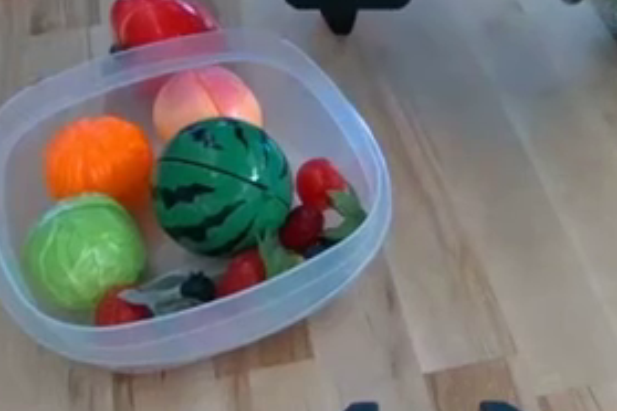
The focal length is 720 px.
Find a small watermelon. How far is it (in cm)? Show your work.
Pixel: (220, 173)
Endpoints: (222, 118), (222, 255)
Span in the image = 255 - 118 = 137 px
Real span ~ 5.8 cm
Depth = focal length * real span / span in the image = 720 * 5.8 / 137 = 30.5 cm
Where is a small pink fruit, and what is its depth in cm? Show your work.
Pixel: (206, 93)
Endpoints: (154, 111), (252, 92)
Span in the image = sqrt((252 - 154)**2 + (111 - 92)**2) = 100 px
Real span ~ 4.7 cm
Depth = focal length * real span / span in the image = 720 * 4.7 / 100 = 33.8 cm
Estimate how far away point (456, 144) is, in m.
0.40
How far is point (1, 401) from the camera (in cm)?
30.6
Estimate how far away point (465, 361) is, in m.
0.32
